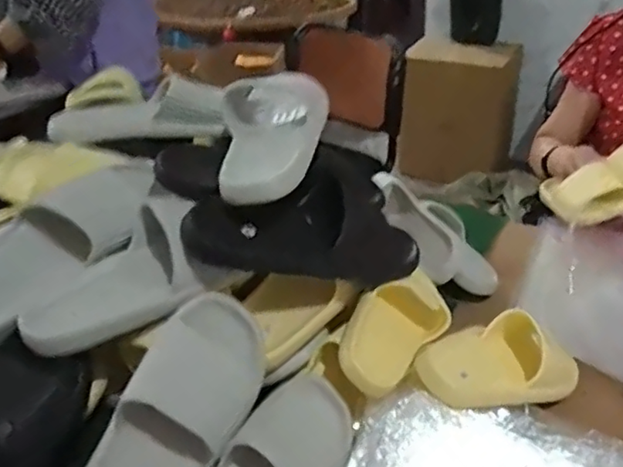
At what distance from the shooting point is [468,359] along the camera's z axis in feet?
2.041

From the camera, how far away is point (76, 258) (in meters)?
0.649

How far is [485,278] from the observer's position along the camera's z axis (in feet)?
2.638

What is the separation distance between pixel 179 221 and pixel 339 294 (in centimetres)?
18.6

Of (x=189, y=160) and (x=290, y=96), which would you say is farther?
(x=290, y=96)

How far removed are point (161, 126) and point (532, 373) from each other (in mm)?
549

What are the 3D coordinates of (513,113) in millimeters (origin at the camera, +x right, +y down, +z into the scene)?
(852, -494, 2437)

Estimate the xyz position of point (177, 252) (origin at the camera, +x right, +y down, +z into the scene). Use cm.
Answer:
(-12.7, 2.2, 62.1)

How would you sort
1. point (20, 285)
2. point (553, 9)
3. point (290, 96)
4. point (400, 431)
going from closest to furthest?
1. point (400, 431)
2. point (20, 285)
3. point (290, 96)
4. point (553, 9)

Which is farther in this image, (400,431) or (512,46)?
(512,46)

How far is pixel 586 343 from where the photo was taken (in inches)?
28.54

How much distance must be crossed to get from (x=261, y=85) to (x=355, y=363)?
38.9 centimetres

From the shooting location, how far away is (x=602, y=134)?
110.5 centimetres

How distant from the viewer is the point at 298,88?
2.564 ft

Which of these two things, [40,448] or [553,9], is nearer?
[40,448]

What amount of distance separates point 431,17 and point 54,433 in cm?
223.9

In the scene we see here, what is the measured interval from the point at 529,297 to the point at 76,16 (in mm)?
1049

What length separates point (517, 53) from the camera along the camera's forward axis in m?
2.235

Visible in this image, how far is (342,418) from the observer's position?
608 millimetres

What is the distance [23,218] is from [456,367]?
480 millimetres

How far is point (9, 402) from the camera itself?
1.981 ft

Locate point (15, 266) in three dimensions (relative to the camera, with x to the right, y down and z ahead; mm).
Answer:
(-290, 38, 649)

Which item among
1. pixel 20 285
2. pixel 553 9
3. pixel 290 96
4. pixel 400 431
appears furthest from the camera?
pixel 553 9
